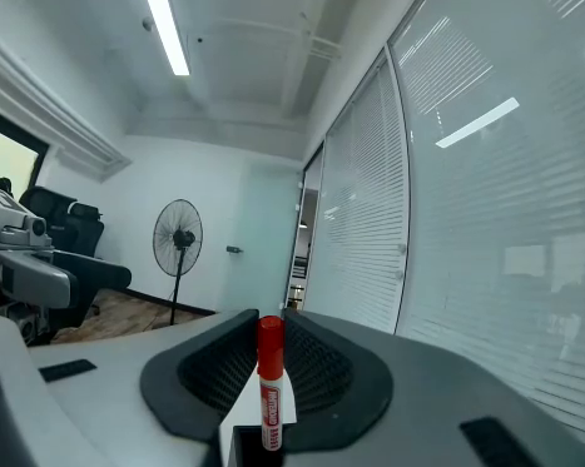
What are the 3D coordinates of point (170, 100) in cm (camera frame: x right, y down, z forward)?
(-202.6, -223.4, 234.6)

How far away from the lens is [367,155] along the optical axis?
103.5 centimetres

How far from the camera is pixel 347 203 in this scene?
1223 mm

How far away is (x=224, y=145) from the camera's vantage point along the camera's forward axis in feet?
8.144

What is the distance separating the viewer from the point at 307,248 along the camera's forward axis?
263.3cm

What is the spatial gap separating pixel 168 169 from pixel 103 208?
1267mm

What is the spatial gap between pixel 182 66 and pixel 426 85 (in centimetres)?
220.5

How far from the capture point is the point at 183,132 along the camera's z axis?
2371mm

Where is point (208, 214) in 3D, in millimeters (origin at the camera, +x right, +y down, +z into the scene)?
(-1135, -244, 2393)

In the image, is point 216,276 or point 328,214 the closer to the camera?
point 328,214

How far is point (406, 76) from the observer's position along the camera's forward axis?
66.6 centimetres

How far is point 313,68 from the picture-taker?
77.80 inches

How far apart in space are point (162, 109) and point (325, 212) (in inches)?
124.12

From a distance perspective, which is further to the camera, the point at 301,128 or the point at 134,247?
the point at 301,128

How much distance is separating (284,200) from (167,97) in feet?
8.871

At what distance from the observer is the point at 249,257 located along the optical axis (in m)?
2.479

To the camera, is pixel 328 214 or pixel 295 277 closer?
pixel 328 214

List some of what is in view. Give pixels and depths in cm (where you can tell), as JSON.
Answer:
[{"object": "pen", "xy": [268, 384], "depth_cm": 10.7}, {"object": "holder", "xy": [244, 465]}]
